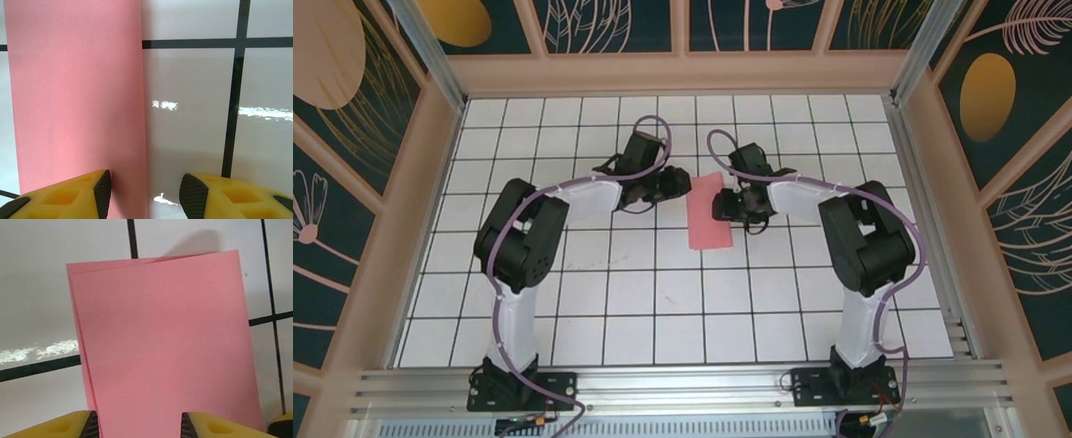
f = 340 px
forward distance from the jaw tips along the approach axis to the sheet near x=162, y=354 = 5.8 centimeters
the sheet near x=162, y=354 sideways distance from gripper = right by 1.1 centimeters
